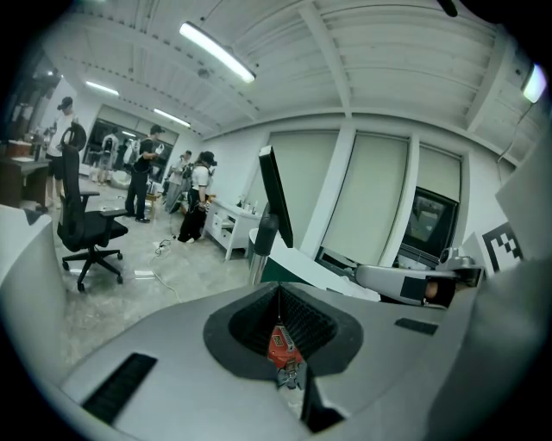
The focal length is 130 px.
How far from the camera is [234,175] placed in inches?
113.17

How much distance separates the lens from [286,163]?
2299mm

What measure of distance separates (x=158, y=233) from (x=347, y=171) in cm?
306.7

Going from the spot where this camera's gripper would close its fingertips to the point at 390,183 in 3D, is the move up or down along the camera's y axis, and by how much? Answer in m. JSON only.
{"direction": "up", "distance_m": 0.511}

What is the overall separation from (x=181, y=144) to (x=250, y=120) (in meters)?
3.089

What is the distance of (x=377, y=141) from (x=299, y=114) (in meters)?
1.366

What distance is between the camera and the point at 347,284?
4.021ft

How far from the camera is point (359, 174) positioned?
1.595 m

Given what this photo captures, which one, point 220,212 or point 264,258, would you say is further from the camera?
point 220,212

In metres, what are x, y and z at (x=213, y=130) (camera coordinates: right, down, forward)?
(-2.041, -2.784, 3.420)

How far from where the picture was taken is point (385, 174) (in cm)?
139.6

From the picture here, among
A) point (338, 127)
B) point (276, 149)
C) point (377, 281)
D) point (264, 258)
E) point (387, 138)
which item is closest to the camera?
point (377, 281)

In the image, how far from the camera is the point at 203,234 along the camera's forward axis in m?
2.335

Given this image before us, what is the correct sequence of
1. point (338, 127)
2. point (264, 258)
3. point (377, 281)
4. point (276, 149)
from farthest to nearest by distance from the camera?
1. point (276, 149)
2. point (338, 127)
3. point (264, 258)
4. point (377, 281)

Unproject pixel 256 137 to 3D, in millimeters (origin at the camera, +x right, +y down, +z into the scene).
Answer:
(-490, -1852, 2679)

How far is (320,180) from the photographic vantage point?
1.912 metres

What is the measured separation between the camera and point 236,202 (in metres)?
2.563

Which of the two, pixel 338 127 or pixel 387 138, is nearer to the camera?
pixel 387 138

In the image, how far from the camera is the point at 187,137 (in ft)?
12.487

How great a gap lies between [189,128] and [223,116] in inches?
80.51

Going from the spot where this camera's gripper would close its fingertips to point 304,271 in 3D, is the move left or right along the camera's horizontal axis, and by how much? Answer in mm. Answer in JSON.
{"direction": "right", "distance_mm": 250}

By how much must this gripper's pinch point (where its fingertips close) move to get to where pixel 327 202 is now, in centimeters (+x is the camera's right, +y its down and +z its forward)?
(64.6, -25.9, 155.5)

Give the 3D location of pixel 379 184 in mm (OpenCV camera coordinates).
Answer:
(1326, -442, 1437)

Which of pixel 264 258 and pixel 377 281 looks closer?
pixel 377 281

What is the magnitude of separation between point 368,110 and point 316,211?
162.8 cm

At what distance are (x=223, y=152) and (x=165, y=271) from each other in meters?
3.338

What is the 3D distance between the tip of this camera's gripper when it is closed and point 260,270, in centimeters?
17.8
